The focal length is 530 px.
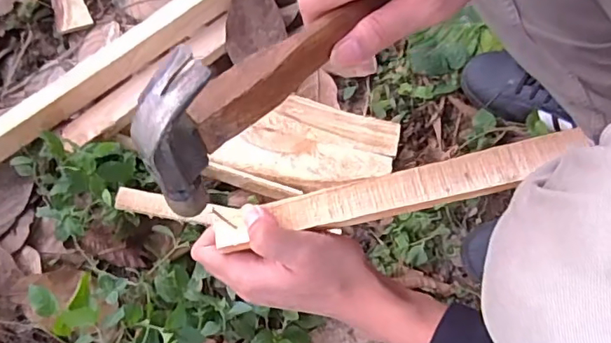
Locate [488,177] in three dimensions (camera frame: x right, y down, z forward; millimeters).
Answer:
(122, 4, 359)

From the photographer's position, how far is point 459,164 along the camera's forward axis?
0.365 metres

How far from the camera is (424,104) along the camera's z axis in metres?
0.678

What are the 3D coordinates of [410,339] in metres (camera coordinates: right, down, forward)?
(0.071, 0.113, 0.361)

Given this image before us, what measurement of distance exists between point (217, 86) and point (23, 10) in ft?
1.956

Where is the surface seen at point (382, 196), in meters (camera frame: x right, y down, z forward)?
(0.052, 0.017, 0.361)

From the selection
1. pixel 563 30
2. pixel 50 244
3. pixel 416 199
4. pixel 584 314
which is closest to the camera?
pixel 584 314

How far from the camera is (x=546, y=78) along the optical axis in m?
0.548

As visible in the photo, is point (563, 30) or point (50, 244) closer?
point (563, 30)

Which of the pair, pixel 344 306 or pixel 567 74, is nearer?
pixel 344 306

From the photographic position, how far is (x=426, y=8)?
0.294m

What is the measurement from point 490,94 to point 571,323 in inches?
20.06

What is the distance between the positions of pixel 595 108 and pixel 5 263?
64.5 cm

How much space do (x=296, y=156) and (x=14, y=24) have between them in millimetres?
428

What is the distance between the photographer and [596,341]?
178 mm

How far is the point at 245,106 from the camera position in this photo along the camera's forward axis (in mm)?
280

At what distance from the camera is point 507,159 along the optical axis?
1.185ft

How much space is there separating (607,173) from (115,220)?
0.537m

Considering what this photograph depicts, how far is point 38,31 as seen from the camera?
0.734m

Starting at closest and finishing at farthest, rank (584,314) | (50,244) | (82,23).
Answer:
1. (584,314)
2. (50,244)
3. (82,23)

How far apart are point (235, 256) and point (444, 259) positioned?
32.3 centimetres

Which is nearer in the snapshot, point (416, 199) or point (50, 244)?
point (416, 199)

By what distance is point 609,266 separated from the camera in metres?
0.172
